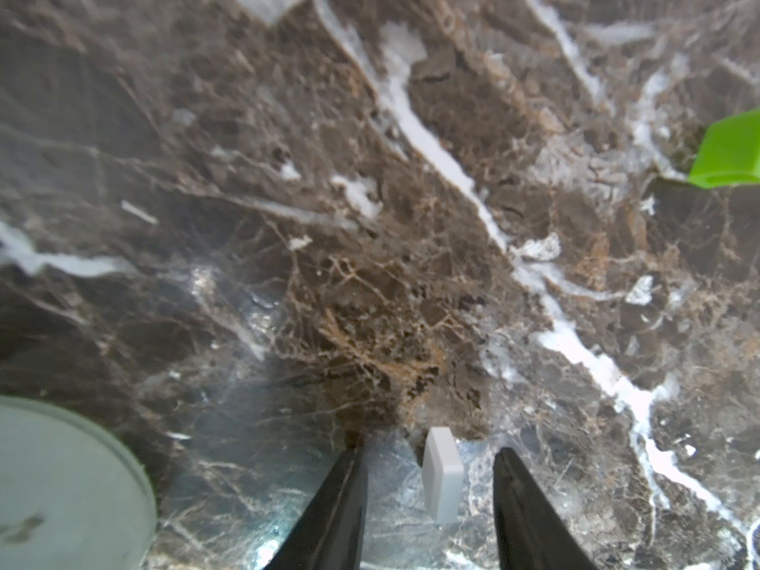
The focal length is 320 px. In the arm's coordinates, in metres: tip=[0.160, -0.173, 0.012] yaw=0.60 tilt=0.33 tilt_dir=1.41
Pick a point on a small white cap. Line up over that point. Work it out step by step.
Small white cap: pixel (440, 474)
Where the gripper would land: (427, 465)
Offset right in the picture ≈ 0.001 m
Offset up in the picture ≈ 0.005 m (measured parallel to the ground, though from here the point appears below the landing spot)
Picture right, in the arm's axes = (cos(yaw), sin(yaw)) = (cos(0.60), sin(0.60)) = (0.825, 0.565)
Picture up, in the arm's axes = (-sin(yaw), cos(yaw)) = (-0.565, 0.825)
Move = offset right × picture right + offset up × picture up = 0.001 × (0.825, 0.565) + 0.005 × (-0.565, 0.825) = (-0.002, 0.005) m
Target = tip + move = (0.160, -0.173) + (-0.002, 0.005) = (0.158, -0.168) m
Distance to move = √((-0.002)² + 0.005²) = 0.005 m
Already lined up (within 0.02 m)? 0.005 < 0.02, so yes
